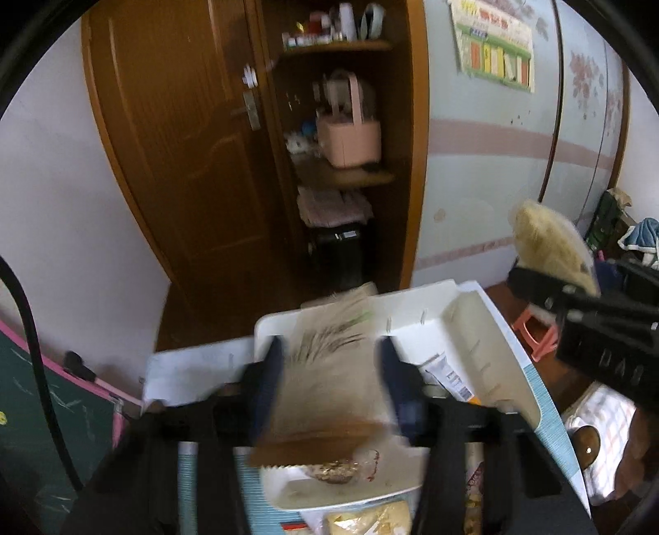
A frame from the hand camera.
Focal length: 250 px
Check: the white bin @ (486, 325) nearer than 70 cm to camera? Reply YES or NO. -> YES
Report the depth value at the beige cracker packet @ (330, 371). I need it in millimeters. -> around 112 mm
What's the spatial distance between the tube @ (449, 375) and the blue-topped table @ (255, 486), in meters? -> around 0.309 m
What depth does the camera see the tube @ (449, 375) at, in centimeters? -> around 31.2 cm
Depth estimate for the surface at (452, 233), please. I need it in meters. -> around 0.883 m
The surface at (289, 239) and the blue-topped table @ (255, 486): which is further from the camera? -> the surface at (289, 239)
